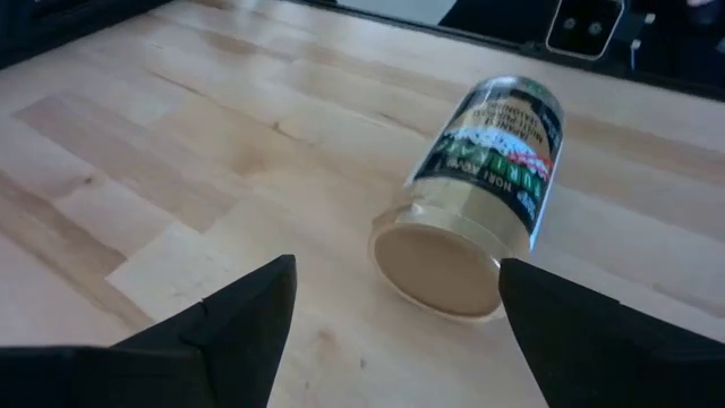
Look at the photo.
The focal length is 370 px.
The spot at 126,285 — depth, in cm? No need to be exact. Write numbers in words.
Seventeen centimetres
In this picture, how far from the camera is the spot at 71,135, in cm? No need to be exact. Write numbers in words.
Twenty-five centimetres
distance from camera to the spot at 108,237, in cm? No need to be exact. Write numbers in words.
Nineteen centimetres
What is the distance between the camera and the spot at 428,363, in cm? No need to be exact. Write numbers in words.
Fifteen centimetres
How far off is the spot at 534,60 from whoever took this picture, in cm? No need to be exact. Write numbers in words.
Thirty centimetres
